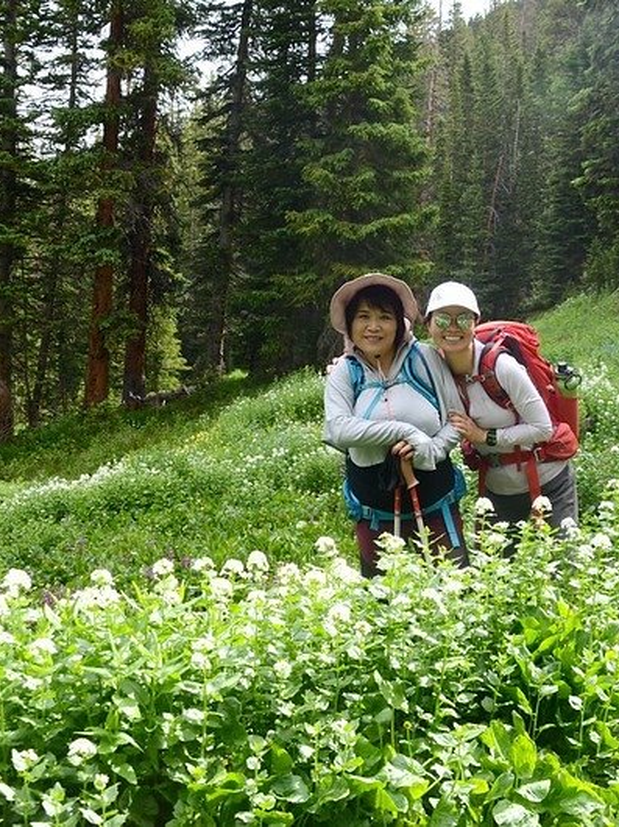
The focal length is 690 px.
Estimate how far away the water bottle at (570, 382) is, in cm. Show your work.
Edge pixels: (568, 363), (568, 398)
True size ≈ 22.5 cm
Size in the image = 398 − 363 = 35 px
Depth = focal length × true size / size in the image = 690 × 22.5 / 35 = 443.6 cm
